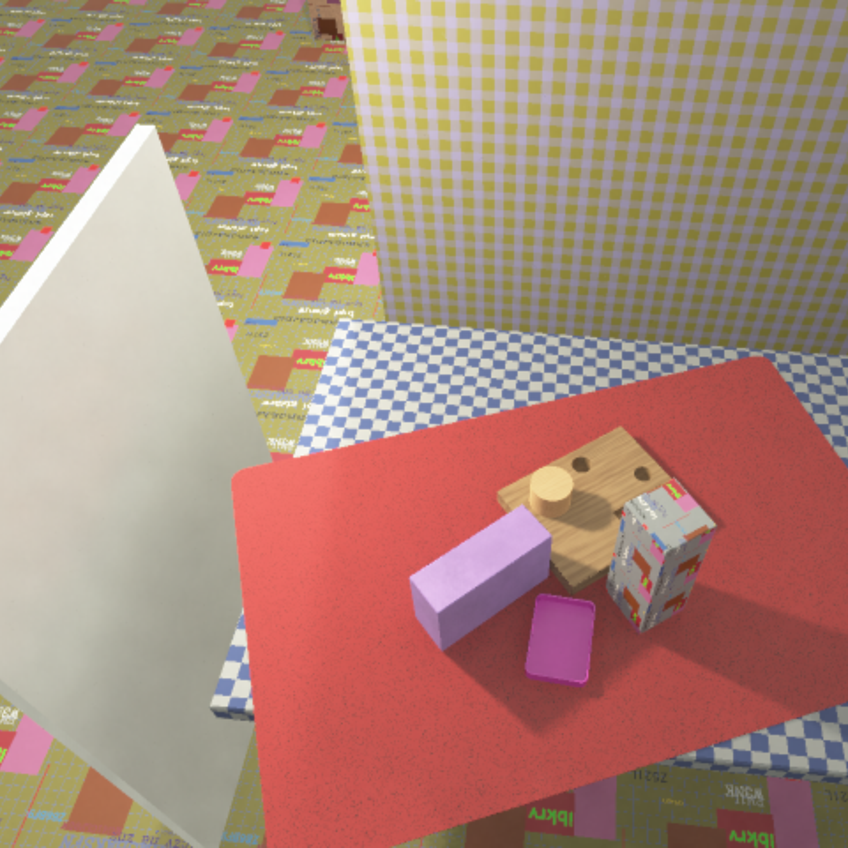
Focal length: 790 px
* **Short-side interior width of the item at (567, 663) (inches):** 2.1
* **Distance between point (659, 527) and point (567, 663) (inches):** 6.8
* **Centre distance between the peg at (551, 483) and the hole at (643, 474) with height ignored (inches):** 4.2
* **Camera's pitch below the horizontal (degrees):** 50
